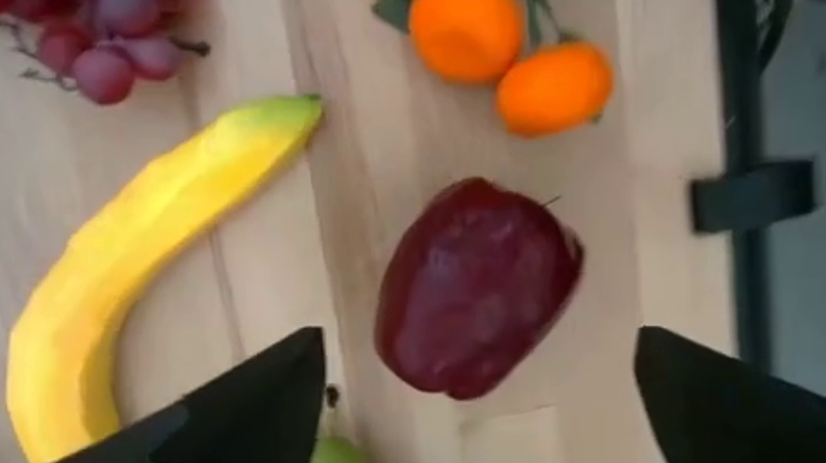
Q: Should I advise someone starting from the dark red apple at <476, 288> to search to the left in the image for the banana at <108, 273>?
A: Yes.
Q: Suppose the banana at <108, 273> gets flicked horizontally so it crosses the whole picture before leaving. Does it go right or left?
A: Right.
